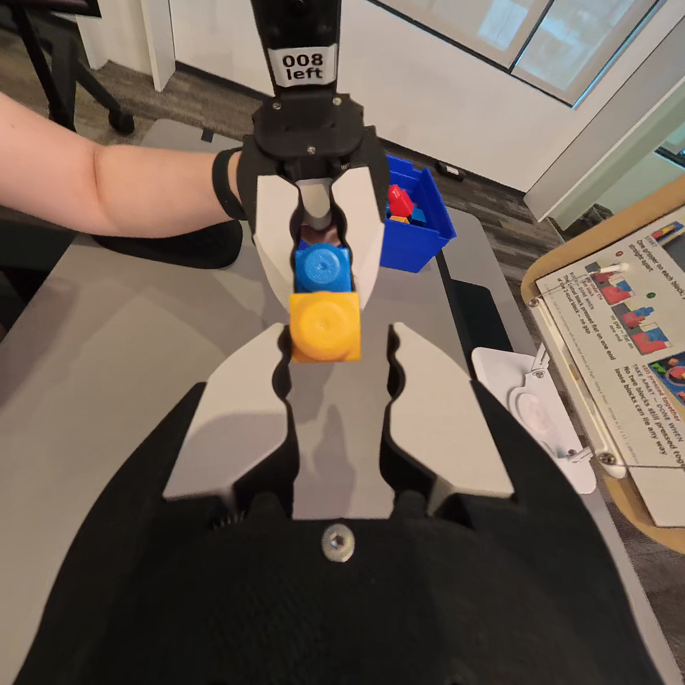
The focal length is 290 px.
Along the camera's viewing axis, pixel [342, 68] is 2.17 m out.
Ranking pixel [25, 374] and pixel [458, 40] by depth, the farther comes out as pixel [458, 40].
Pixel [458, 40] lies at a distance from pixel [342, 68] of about 0.87 m.
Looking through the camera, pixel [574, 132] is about 2.60 m away.
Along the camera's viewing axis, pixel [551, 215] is 3.08 m out.
